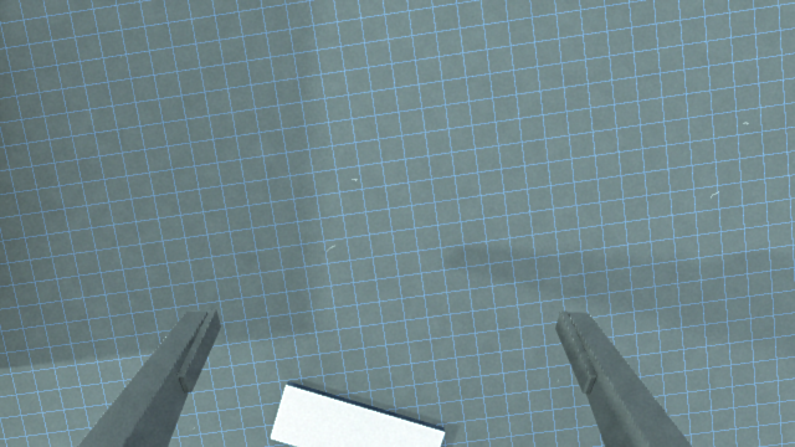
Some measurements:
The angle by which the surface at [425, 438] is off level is 0 degrees.
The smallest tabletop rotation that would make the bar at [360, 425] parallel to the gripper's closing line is 16 degrees.
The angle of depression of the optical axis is 84 degrees.
